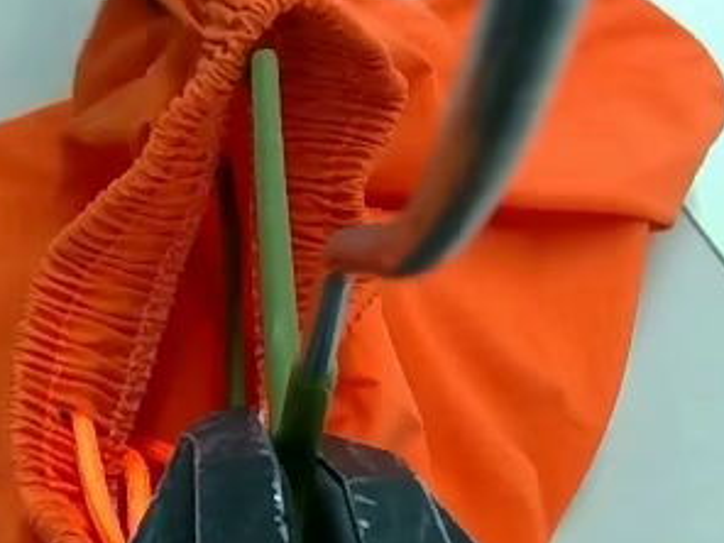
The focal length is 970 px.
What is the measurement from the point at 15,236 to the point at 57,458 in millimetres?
118

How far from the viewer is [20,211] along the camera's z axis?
0.836 ft

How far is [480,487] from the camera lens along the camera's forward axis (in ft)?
0.72

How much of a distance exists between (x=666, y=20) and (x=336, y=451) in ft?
0.93

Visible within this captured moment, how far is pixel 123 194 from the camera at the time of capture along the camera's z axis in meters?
0.14

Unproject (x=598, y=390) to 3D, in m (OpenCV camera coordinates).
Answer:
(0.058, 0.030, 0.249)

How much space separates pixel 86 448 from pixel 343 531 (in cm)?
8.5

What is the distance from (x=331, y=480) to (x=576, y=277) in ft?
0.65

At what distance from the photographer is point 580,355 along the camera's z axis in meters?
0.25

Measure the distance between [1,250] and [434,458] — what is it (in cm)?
12.1

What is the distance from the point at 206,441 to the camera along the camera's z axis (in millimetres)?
77

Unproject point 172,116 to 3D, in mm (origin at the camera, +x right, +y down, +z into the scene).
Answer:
(-28, -23, 143)

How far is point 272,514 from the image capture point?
2.71 inches

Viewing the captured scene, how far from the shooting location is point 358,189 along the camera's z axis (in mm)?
166

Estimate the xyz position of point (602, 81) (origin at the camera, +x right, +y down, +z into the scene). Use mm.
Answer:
(69, -55, 307)

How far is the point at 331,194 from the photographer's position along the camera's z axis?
16.4 cm

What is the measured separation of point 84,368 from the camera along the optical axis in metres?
0.15
